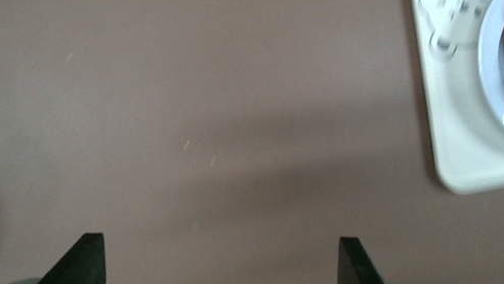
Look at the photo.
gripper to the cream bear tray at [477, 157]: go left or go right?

right

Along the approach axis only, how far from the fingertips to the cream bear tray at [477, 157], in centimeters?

about 30.6 cm

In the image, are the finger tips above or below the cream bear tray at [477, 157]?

below

